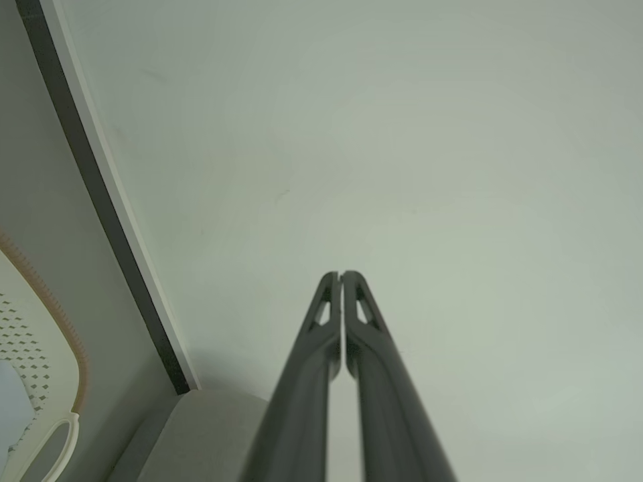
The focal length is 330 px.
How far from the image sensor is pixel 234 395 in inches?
28.34

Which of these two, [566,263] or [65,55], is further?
[566,263]

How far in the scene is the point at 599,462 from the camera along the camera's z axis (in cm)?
90.5

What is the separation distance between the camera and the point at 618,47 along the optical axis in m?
0.47

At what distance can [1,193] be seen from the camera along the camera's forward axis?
1.554 feet

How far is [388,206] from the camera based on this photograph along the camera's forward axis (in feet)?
2.00

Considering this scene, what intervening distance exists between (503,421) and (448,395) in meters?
0.20

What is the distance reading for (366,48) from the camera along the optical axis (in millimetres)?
499

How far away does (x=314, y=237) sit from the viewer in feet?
2.13

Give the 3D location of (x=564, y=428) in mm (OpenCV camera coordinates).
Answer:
(681, 527, 848)

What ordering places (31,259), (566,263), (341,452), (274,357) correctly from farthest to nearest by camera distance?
1. (341,452)
2. (274,357)
3. (566,263)
4. (31,259)

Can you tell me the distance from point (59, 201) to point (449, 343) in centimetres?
83.2

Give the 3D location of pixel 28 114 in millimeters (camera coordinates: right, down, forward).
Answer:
(-464, -201, 520)

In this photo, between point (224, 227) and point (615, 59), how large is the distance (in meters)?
0.71

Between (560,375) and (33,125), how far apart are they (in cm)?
119.8

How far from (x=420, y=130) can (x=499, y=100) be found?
128mm

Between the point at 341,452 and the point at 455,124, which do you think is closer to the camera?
the point at 455,124

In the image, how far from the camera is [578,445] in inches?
34.57

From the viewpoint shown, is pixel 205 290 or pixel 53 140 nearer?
pixel 53 140

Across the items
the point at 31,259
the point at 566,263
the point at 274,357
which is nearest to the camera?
the point at 31,259

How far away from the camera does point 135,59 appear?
20.84 inches

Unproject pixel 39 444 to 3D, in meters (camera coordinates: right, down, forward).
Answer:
(-0.333, 0.240, 0.368)

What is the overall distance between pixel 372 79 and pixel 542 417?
0.96 meters
